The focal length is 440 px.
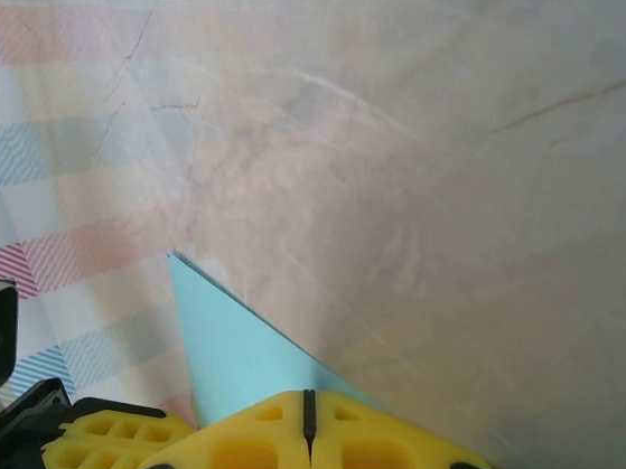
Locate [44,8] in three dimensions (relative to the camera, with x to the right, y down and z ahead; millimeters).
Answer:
(-103, -87, 169)

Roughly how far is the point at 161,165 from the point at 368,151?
0.259ft

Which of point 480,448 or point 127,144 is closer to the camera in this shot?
point 480,448

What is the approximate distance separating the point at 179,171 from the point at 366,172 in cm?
6.7

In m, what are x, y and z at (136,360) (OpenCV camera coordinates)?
(-0.096, 0.069, 0.234)

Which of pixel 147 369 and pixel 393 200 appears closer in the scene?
pixel 393 200

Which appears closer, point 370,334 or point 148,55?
point 370,334

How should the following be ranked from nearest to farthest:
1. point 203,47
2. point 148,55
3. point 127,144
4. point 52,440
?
point 203,47 < point 148,55 < point 127,144 < point 52,440

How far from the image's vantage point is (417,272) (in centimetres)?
6.3

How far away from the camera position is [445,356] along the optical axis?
6.3cm

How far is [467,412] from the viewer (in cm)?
6.3

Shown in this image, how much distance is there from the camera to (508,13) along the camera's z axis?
4.4 cm

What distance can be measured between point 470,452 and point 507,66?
5.2 centimetres

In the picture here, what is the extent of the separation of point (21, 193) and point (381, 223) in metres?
0.46

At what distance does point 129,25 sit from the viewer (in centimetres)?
11.3

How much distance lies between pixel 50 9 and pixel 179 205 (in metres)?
0.10

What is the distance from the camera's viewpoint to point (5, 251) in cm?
64.8

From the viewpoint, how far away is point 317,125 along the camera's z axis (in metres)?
0.07

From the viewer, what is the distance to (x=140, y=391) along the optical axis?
0.25m

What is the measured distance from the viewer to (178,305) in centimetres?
14.9

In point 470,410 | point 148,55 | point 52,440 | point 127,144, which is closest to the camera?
point 470,410

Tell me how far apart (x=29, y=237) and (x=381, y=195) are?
56.0 centimetres

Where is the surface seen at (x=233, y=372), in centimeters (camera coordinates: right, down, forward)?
(-2.4, 4.1, 12.8)
